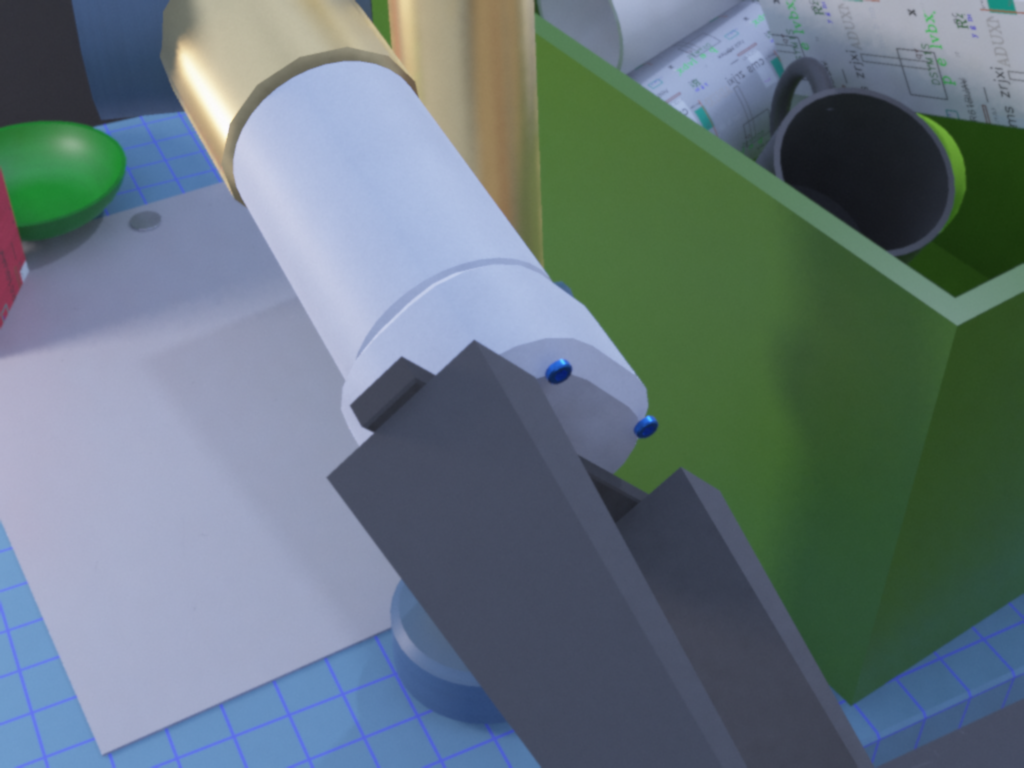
The spot at pixel (706, 151) is it farther from camera than the coin at pixel (145, 221)? Answer yes or no. no
The spot at pixel (636, 151) is it farther from camera than the spot at pixel (151, 304)? Answer yes or no. no
The spot at pixel (847, 327) is it farther from camera than the spot at pixel (561, 136)? Answer yes or no. no
The spot at pixel (367, 45) is it farther from camera than the spot at pixel (813, 610)? Answer yes or no. no
distance the spot at pixel (847, 327) and the coin at pixel (145, 221)
I need it in cm. about 51.8 centimetres
Distance of the spot at pixel (706, 151) relative to the spot at pixel (813, 610), in cm? about 21.1 centimetres
Estimate the distance that separates the spot at pixel (367, 45) and the spot at pixel (636, 151). I need it in cm. about 30.8 centimetres
